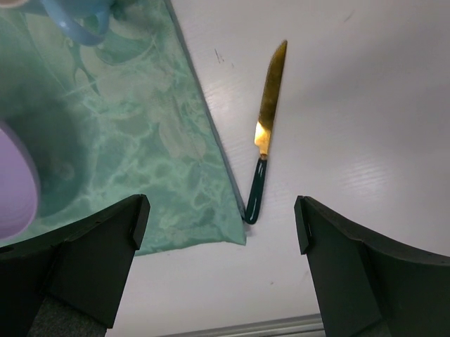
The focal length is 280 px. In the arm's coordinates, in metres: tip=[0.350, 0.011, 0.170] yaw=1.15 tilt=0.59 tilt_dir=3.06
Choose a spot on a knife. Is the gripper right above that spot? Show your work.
Knife: at (264, 126)
Going straight down, the gripper lands at: (258, 139)
Error right in the image ≈ 0.006 m
Error up in the image ≈ 0.015 m
Image right, in the arm's axes = (cos(yaw), sin(yaw)) = (cos(1.15), sin(1.15)) = (0.408, 0.913)
Image up, in the arm's axes = (-sin(yaw), cos(yaw)) = (-0.913, 0.408)
Move = error right * image right + error up * image up = 0.006 * (0.408, 0.913) + 0.015 * (-0.913, 0.408) = (-0.011, 0.012) m
Target = tip + move = (0.350, 0.011) + (-0.011, 0.012) = (0.339, 0.023) m
Distance to move = sqrt((-0.011)^2 + 0.012^2) = 0.016 m
Lined up (within 0.02 m)? 0.016 < 0.02, so yes
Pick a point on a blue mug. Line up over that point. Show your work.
Blue mug: at (63, 12)
Going straight down, the gripper lands at: (258, 139)
Error right in the image ≈ -0.131 m
Error up in the image ≈ 0.109 m
Image right, in the arm's axes = (cos(yaw), sin(yaw)) = (cos(1.15), sin(1.15)) = (0.408, 0.913)
Image up, in the arm's axes = (-sin(yaw), cos(yaw)) = (-0.913, 0.408)
Move = error right * image right + error up * image up = -0.131 * (0.408, 0.913) + 0.109 * (-0.913, 0.408) = (-0.153, -0.075) m
Target = tip + move = (0.350, 0.011) + (-0.153, -0.075) = (0.197, -0.064) m
Distance to move = sqrt((-0.153)^2 + (-0.075)^2) = 0.170 m
Lined up to begin with (within 0.02 m)? 0.170 >= 0.02, so no
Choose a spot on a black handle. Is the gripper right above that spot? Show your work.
Black handle: at (254, 205)
Going straight down, the gripper lands at: (258, 139)
Error right in the image ≈ -0.003 m
Error up in the image ≈ -0.077 m
Image right, in the arm's axes = (cos(yaw), sin(yaw)) = (cos(1.15), sin(1.15)) = (0.408, 0.913)
Image up, in the arm's axes = (-sin(yaw), cos(yaw)) = (-0.913, 0.408)
Move = error right * image right + error up * image up = -0.003 * (0.408, 0.913) + (-0.077) * (-0.913, 0.408) = (0.069, -0.034) m
Target = tip + move = (0.350, 0.011) + (0.069, -0.034) = (0.419, -0.023) m
Distance to move = sqrt(0.069^2 + (-0.034)^2) = 0.077 m
Lined up (within 0.02 m)? 0.077 >= 0.02, so no
